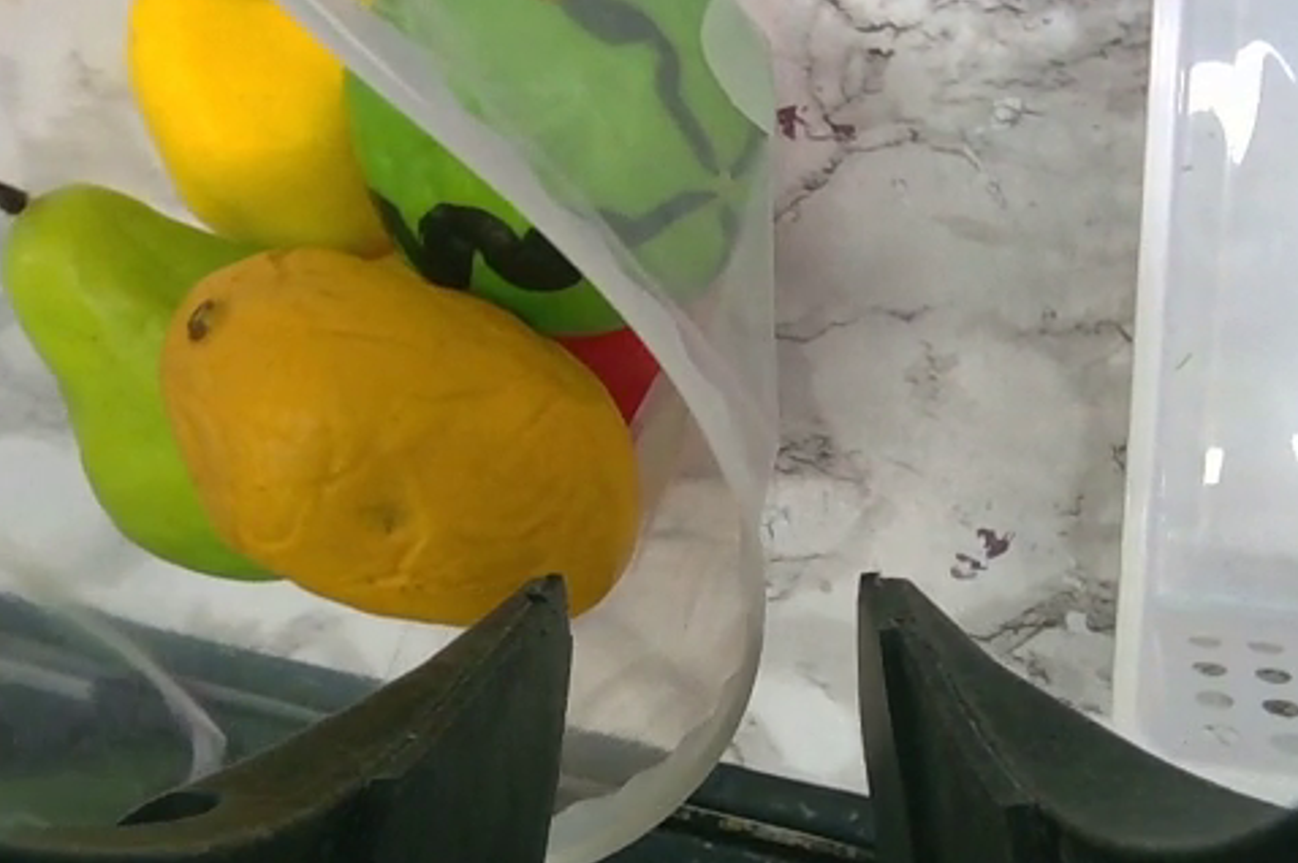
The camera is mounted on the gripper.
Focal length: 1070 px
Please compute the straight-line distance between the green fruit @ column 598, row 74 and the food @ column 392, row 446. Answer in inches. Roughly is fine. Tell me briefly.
~3 in
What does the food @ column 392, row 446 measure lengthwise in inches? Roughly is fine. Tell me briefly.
Around 3 in, longest side.
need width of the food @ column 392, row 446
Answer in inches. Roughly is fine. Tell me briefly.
2 in
